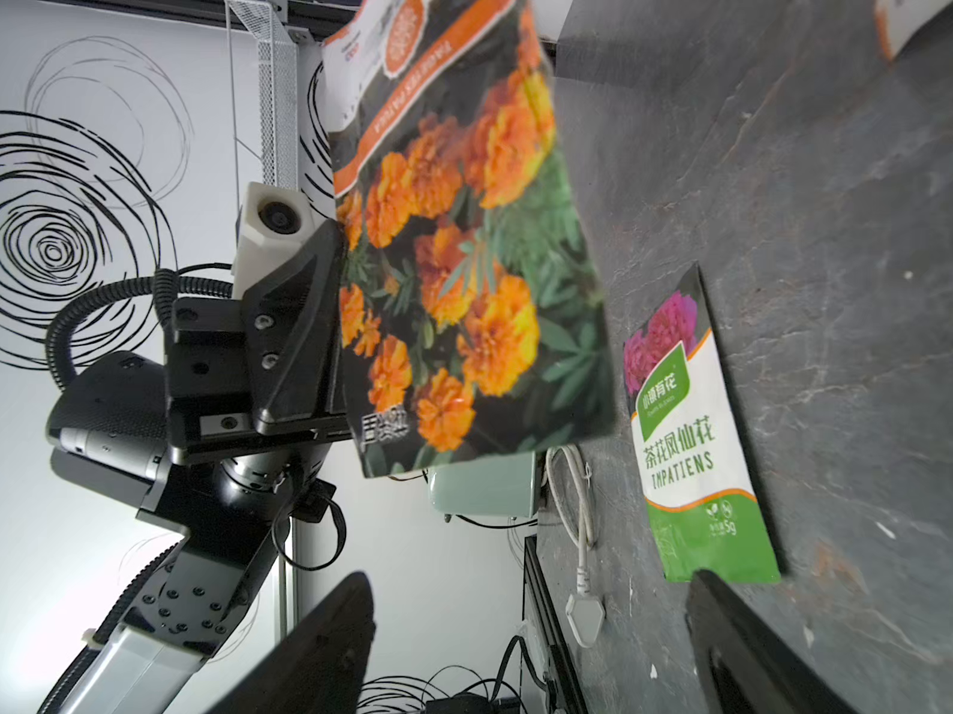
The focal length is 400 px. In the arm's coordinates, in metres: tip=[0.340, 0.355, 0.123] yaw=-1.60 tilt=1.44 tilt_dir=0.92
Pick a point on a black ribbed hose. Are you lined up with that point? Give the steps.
Black ribbed hose: at (87, 655)
Spot straight below the gripper: (928, 567)
Error right in the picture ≈ -0.209 m
Error up in the picture ≈ -0.098 m
Picture right, in the arm's axes = (cos(yaw), sin(yaw)) = (cos(-1.60), sin(-1.60)) = (-0.029, -1.000)
Picture up, in the arm's axes = (-sin(yaw), cos(yaw)) = (1.000, -0.029)
Move = error right * picture right + error up * picture up = -0.209 * (-0.029, -1.000) + (-0.098) * (1.000, -0.029) = (-0.092, 0.212) m
New position = tip + move = (0.340, 0.355) + (-0.092, 0.212) = (0.248, 0.567) m
Length of the move = sqrt((-0.092)^2 + 0.212^2) = 0.231 m
Lined up (within 0.02 m)? 0.231 >= 0.02, so no
